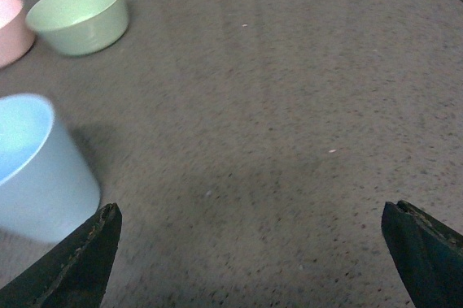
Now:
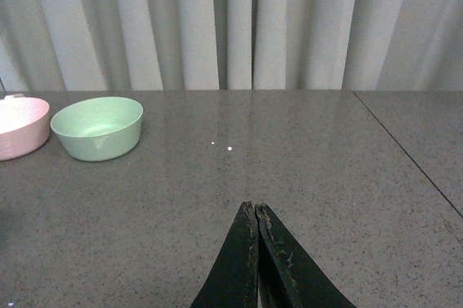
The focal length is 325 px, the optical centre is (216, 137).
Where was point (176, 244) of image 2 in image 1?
[179, 121]
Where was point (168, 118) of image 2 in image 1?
out of view
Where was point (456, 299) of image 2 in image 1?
out of view
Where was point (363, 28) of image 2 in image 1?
out of view
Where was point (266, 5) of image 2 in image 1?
out of view
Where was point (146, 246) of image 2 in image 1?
[149, 128]
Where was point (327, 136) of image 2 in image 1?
out of view
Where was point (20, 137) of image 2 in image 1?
[2, 42]
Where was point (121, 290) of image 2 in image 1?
[130, 172]
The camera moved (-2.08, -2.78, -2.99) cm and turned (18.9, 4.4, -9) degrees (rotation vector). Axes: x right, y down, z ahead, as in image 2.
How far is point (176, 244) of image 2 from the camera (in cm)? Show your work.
Same point in image 1: (179, 121)
Lens distortion: small
Without the rotation = (179, 121) rotated by (-18.9, -4.4, 9) degrees = (146, 223)
Parallax in x = 146 − 176 = -30 px
Pixels from centre = 146 − 216 = -70 px
Depth = (focal length × move right − pixels from centre × move ahead) ÷ parallax = (325 × (-2.08) − (-70) × (-2.99)) ÷ (-30) = (-676 − 209.3) ÷ (-30) = -885.3 ÷ (-30) = 29.5 cm
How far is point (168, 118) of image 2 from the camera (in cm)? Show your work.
Same point in image 1: out of view, so can't triangulate
Depth by eye ≈ 52.7 cm
